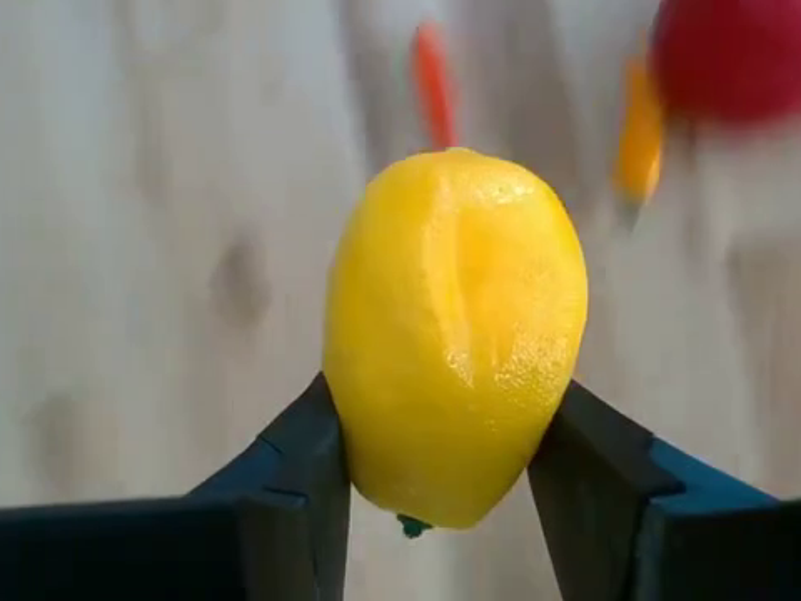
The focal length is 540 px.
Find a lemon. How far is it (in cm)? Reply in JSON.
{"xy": [456, 301], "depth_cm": 7.8}
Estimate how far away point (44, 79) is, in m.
0.250
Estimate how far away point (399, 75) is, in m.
0.228
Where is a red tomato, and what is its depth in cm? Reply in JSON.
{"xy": [756, 59], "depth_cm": 16.6}
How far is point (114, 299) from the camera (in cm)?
24.9
